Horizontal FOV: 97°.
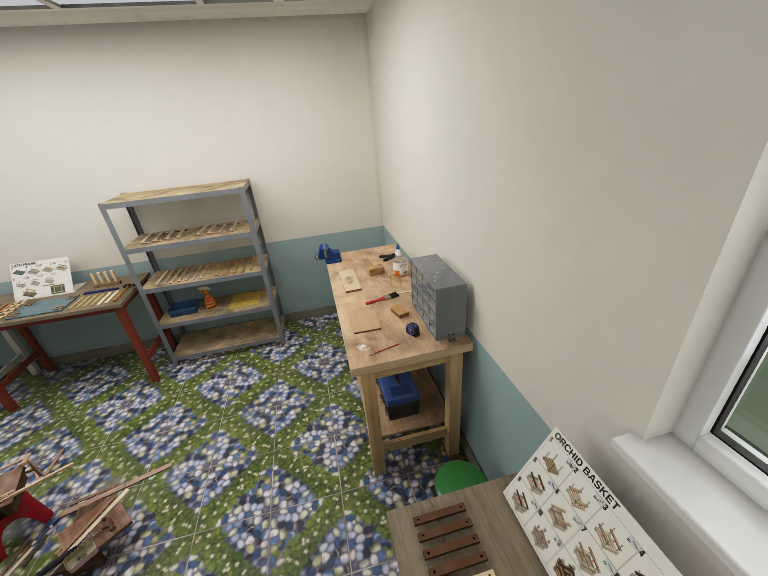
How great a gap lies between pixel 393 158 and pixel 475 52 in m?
1.388

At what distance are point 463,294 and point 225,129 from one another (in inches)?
94.27

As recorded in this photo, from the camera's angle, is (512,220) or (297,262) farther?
(297,262)

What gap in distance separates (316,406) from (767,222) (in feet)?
8.203

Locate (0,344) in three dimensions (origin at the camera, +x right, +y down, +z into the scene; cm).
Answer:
(-347.5, 51.2, 306.2)

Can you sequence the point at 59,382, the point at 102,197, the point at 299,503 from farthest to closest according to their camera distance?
the point at 59,382, the point at 102,197, the point at 299,503

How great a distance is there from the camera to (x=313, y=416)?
246.8 cm

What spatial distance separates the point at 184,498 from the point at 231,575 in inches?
23.10

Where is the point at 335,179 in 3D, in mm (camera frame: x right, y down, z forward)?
(-445, -997, 3104)

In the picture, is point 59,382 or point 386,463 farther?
point 59,382

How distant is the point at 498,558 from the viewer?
0.953 metres

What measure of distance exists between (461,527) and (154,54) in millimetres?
3366

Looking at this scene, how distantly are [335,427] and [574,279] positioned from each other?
1943 mm

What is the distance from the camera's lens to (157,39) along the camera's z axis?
7.878 ft

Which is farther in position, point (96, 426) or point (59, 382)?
point (59, 382)

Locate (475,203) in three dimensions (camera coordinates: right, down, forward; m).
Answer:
(0.389, -0.359, 1.437)

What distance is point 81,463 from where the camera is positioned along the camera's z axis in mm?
2269

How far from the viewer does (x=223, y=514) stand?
1.902 m

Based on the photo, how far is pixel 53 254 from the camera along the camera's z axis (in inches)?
111.96

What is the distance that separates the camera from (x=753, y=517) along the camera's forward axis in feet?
2.173

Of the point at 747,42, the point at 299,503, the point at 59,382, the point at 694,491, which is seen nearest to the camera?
the point at 747,42

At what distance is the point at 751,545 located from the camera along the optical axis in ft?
2.045

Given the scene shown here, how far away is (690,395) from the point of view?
2.542 ft
